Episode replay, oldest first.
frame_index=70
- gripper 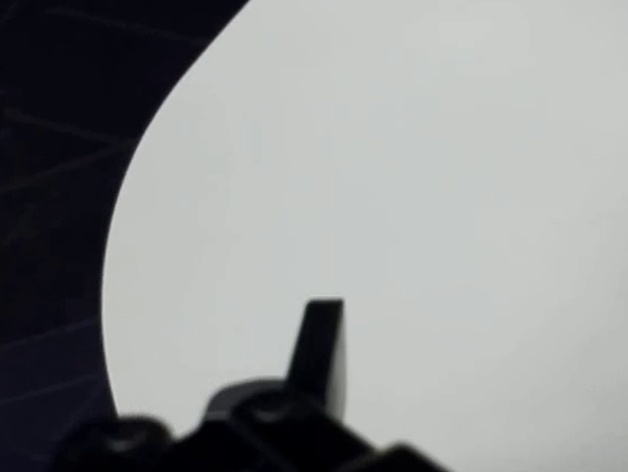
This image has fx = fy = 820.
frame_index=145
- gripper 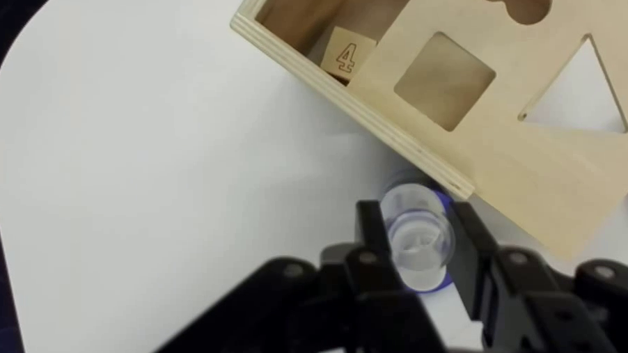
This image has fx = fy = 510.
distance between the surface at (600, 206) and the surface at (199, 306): 30cm.
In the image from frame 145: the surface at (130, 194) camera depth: 41cm.
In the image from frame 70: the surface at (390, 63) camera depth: 31cm.
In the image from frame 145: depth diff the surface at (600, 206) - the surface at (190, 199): -17cm.
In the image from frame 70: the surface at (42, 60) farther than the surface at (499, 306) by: 90cm.
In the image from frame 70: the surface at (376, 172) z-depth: 32cm.
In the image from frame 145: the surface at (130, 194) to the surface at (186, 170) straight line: 5cm.
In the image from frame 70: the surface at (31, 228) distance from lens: 124cm.
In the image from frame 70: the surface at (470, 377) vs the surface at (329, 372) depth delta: 19cm.
